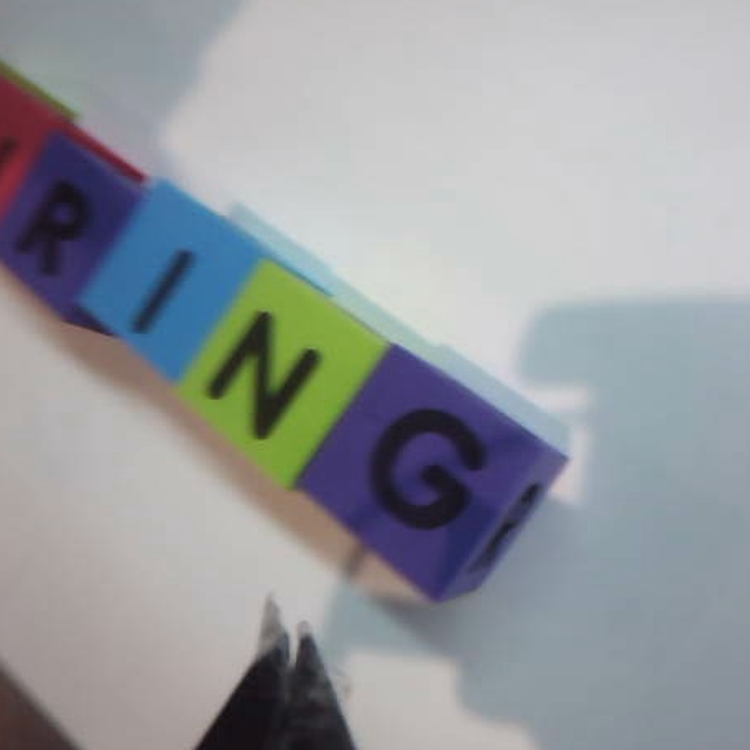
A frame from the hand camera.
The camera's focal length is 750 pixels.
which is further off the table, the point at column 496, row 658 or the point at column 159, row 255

the point at column 159, row 255

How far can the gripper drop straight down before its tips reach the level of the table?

0.151 m

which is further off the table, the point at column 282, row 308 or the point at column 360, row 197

the point at column 282, row 308

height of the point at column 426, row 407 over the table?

0.051 m

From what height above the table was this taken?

0.241 m

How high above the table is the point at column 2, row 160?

0.051 m

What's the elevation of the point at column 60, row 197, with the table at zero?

0.051 m

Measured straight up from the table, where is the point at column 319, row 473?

0.051 m

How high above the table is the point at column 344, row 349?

0.051 m

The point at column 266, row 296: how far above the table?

0.051 m

